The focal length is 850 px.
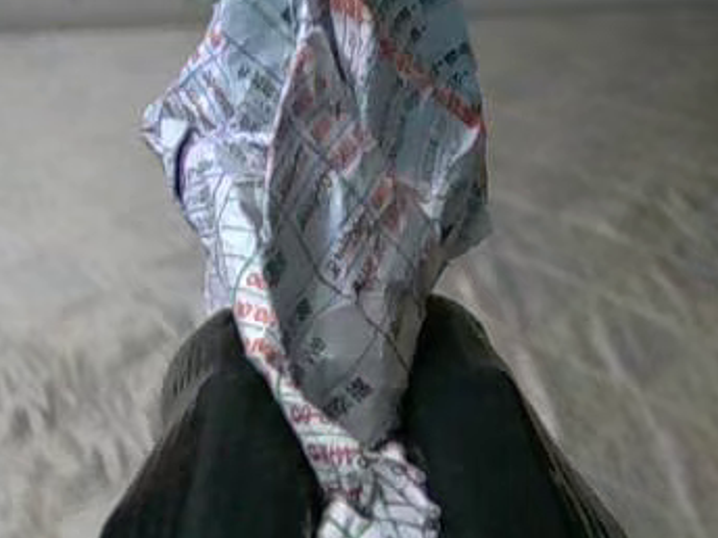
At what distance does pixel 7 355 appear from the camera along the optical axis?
0.652 metres

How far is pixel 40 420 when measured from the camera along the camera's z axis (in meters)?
0.594

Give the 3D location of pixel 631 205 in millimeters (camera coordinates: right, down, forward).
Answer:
(257, -60, 850)

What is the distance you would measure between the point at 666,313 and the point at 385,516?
69.3 centimetres

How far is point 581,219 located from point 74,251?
0.477m

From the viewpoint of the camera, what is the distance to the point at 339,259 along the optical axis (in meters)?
0.076

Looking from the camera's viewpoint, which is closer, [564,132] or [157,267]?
[157,267]

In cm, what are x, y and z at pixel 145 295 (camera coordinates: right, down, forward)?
(-18.5, 2.3, 71.9)

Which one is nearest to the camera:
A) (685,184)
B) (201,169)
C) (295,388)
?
(295,388)

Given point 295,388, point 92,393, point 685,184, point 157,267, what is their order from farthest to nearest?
point 685,184
point 157,267
point 92,393
point 295,388

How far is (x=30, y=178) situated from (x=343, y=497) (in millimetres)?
903

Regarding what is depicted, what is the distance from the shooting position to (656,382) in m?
0.646

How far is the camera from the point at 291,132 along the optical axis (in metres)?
0.081

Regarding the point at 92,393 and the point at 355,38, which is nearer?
the point at 355,38

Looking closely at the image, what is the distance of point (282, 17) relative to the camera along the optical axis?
91 mm

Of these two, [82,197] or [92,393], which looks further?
[82,197]

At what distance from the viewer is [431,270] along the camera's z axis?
83 mm

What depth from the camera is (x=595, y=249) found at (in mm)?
787

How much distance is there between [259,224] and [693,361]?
648 millimetres

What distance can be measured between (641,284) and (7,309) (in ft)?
1.766

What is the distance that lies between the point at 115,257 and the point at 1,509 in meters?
0.291

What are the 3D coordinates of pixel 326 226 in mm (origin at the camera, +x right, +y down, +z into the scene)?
(-3, -4, 78)

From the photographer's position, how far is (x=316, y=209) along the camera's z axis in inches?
3.08
